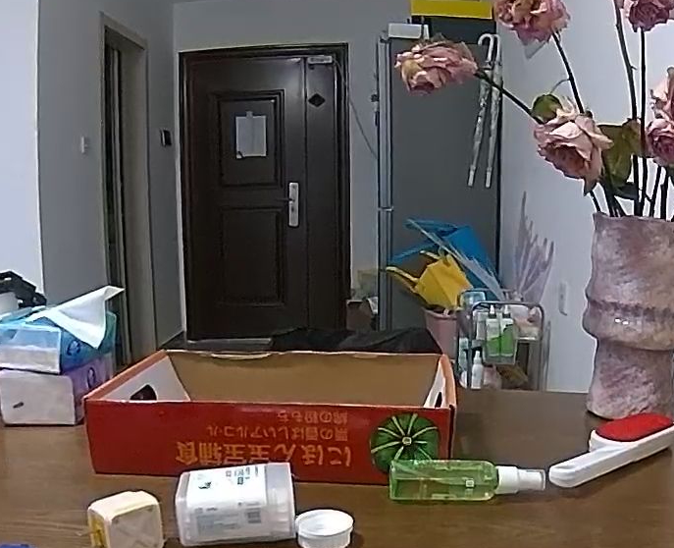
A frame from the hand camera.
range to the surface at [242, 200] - 5.18 m.
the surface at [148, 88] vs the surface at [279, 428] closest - The surface at [279, 428].
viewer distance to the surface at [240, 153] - 5.16 m.
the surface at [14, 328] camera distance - 0.79 m.
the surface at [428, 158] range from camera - 3.39 m.
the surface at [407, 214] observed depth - 3.41 m.
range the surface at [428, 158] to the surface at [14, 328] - 2.79 m.
